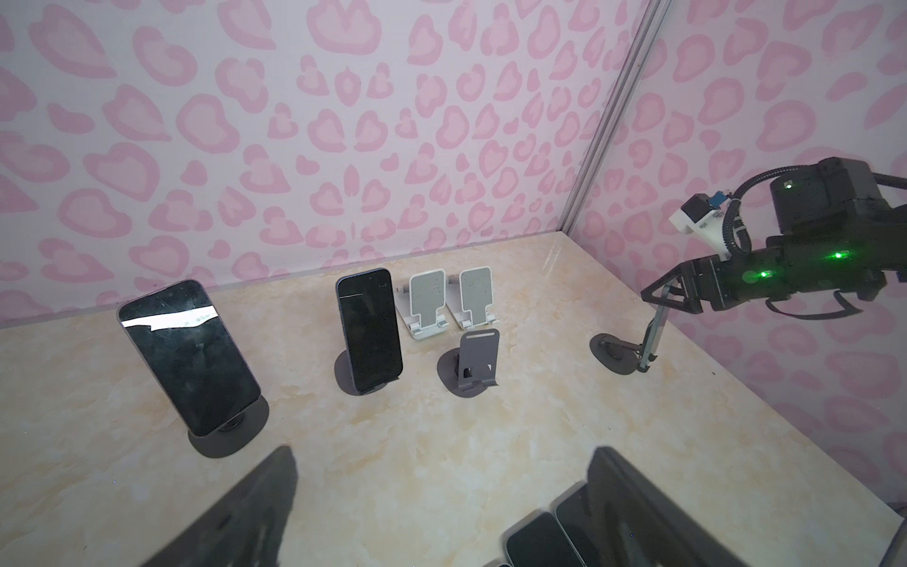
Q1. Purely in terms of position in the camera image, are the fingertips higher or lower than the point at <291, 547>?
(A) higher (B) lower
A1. A

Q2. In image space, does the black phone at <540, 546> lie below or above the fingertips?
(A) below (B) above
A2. A

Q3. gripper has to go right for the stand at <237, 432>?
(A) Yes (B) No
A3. B

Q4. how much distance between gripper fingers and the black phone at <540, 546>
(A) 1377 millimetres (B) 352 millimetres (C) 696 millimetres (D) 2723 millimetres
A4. B

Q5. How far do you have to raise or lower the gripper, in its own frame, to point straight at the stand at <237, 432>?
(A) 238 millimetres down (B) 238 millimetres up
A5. A

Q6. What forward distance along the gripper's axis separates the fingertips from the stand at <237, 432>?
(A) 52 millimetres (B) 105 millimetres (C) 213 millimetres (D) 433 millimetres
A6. C

